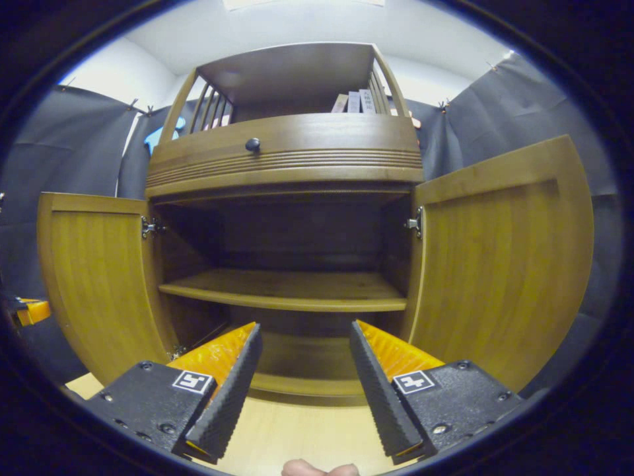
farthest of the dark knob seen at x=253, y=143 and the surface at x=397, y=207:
surface at x=397, y=207
